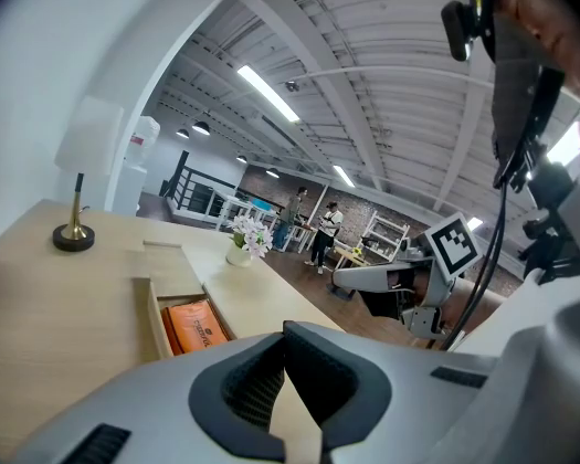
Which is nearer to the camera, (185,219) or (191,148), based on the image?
(185,219)

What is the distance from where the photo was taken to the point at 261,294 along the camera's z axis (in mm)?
543

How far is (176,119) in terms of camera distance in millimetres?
3797

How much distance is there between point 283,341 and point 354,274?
11.7cm

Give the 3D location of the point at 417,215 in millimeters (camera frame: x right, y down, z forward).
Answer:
(3334, -461, 3828)

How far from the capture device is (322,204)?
475.5 cm

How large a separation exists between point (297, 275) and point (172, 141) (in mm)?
4981

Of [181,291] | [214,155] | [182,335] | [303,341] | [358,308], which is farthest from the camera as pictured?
[214,155]

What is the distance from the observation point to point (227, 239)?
2.893ft

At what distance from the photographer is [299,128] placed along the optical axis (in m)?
3.443

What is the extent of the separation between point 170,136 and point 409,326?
5855 millimetres

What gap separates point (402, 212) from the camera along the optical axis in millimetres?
3988

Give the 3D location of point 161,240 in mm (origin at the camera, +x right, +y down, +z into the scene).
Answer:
(-481, 25, 532)

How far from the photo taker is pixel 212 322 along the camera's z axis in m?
0.245

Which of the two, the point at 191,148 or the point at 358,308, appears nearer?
the point at 358,308

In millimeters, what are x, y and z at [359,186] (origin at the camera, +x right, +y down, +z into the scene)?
(1926, -1284, 4415)

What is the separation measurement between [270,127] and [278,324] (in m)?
4.168

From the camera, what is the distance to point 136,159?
1089 millimetres

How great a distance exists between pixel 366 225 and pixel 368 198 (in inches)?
30.59

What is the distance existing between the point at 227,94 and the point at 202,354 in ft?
14.583

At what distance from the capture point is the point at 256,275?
2.148 ft

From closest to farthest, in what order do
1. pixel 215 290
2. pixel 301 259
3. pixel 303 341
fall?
pixel 303 341
pixel 215 290
pixel 301 259
